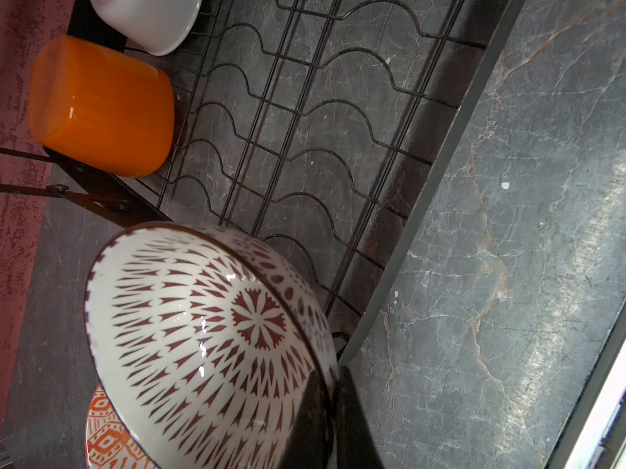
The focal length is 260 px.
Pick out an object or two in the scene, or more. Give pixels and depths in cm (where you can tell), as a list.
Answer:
- brown-patterned bowl (200,337): 14.7 cm
- dish rack (424,203)

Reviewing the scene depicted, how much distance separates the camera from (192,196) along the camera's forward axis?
30.4cm

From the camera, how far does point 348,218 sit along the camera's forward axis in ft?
0.714

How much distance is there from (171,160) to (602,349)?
402mm

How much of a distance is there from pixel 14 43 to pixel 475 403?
0.702 metres

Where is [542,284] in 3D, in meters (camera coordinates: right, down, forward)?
(0.144, 0.029, 0.156)

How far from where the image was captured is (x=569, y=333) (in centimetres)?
15.0

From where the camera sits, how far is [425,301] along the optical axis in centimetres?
18.9

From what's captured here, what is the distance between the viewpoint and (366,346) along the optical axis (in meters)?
0.209

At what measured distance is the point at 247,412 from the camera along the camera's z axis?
136mm

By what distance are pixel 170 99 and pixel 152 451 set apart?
277 mm

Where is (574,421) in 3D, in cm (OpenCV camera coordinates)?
(15.6, 10.5, 14.8)

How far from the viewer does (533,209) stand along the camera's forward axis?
0.159 m

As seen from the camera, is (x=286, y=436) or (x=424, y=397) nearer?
(x=286, y=436)

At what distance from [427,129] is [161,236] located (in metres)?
0.180

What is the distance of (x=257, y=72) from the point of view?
0.862ft

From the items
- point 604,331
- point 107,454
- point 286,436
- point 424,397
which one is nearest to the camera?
point 286,436

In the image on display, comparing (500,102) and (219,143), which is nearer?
(500,102)
